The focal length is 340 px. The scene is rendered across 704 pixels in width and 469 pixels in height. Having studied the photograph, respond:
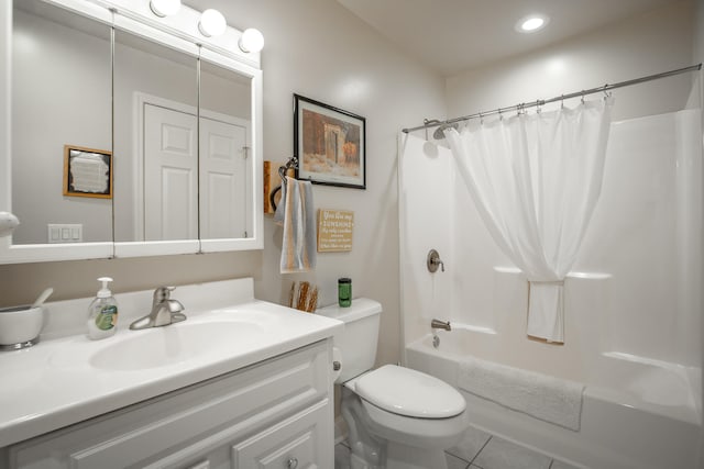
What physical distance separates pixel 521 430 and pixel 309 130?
1.95 metres

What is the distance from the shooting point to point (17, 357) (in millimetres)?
824

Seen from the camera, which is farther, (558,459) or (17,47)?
(558,459)

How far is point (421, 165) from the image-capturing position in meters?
2.40

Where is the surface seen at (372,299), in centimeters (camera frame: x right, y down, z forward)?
(13, 40, 209)

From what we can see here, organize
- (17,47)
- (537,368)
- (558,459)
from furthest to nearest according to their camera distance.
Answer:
(537,368)
(558,459)
(17,47)

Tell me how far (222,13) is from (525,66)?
82.3 inches

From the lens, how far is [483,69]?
2635 mm

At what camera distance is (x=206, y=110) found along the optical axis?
1.31 metres

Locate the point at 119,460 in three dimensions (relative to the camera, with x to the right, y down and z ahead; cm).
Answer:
(-46, 45, 68)

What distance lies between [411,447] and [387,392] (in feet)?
0.86

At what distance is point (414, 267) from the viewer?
232 centimetres

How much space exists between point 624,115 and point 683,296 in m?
1.11

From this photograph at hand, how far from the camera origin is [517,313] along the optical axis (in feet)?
7.81

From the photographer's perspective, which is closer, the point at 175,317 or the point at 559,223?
the point at 175,317

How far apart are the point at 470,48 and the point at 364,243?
62.2 inches

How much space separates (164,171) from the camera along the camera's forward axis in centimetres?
120

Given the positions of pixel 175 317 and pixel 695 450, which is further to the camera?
pixel 695 450

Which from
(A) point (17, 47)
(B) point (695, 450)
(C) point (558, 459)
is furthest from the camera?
(C) point (558, 459)

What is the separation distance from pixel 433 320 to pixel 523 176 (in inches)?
45.1

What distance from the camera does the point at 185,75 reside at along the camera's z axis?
126 centimetres

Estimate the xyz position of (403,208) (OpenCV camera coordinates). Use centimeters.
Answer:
(34, -18, 226)

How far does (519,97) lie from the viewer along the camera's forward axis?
8.11ft
